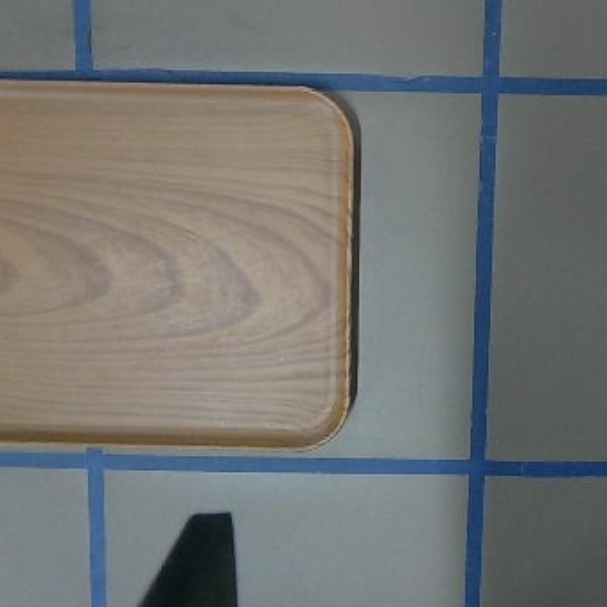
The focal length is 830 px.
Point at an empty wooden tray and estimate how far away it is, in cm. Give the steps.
Location: (101, 257)
Endpoints: (94, 444), (100, 84)
Apparent span = sqrt((100 - 94)**2 + (444 - 84)**2) = 360 px
True span ~ 22.6 cm
Distance from the camera = focal length * true span / apparent span = 830 * 22.6 / 360 = 52.1 cm
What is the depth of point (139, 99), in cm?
50.2
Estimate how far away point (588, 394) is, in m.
0.525
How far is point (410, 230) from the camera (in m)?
0.512
